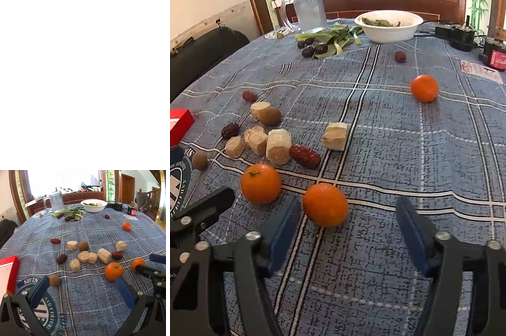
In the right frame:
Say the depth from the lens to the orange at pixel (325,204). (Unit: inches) Roughly 4.5 inches from the viewpoint.
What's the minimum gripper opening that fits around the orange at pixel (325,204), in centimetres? Roughly 3.3 centimetres.
